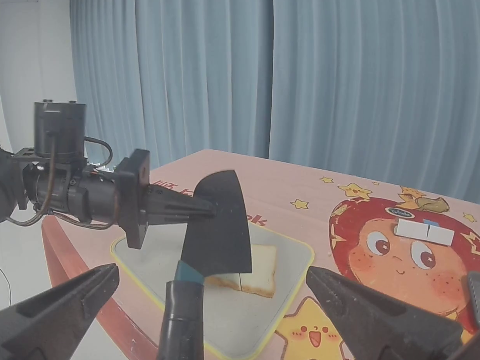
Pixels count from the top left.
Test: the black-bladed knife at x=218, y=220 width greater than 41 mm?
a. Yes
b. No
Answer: a
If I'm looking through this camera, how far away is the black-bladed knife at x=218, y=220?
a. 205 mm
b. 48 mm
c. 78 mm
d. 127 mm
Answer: a
